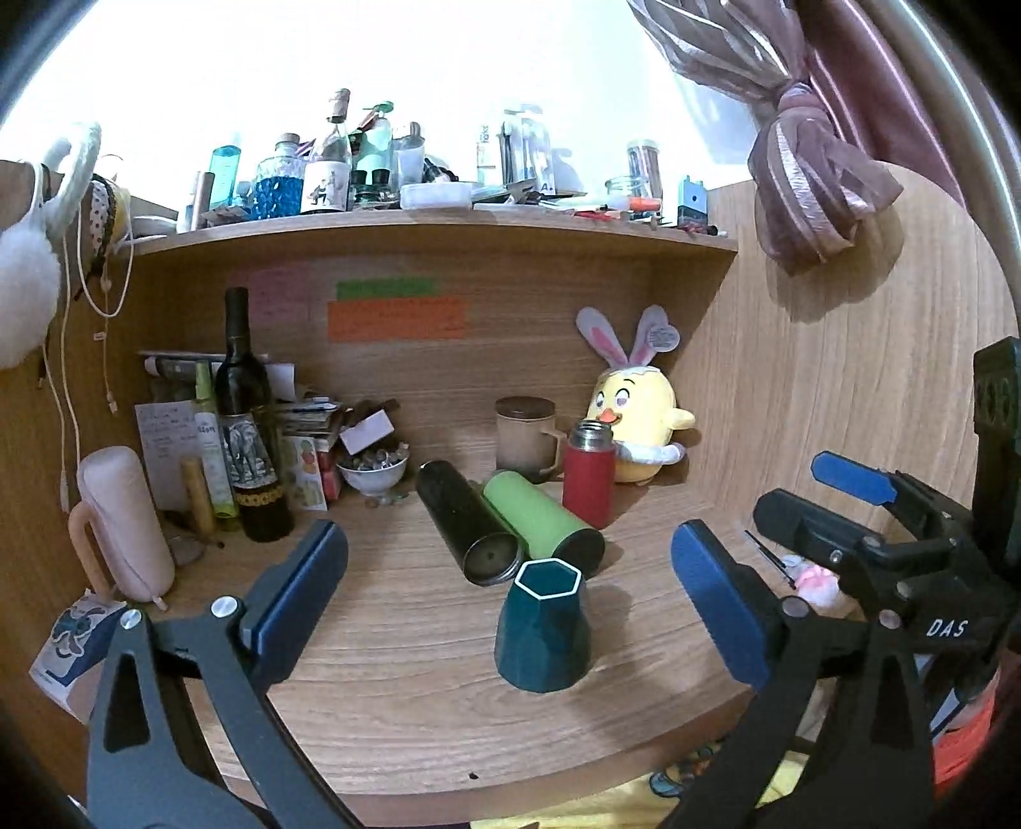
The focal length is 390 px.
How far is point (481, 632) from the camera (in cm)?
29.8
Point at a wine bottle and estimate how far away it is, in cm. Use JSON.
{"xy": [242, 384], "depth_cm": 34.9}
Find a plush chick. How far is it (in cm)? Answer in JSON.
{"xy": [636, 401], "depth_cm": 53.5}
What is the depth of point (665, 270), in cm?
58.1
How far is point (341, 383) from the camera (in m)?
0.56
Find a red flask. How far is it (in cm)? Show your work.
Location: (590, 456)
Edge pixels: (564, 472), (614, 476)
Size in pixels = sqrt((614 - 564)^2 + (476 - 472)^2) = 50 px
True size ≈ 5.9 cm
Distance = focal length * true size / size in pixels = 390 * 5.9 / 50 = 46.0 cm
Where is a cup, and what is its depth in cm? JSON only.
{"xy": [544, 634], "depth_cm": 22.7}
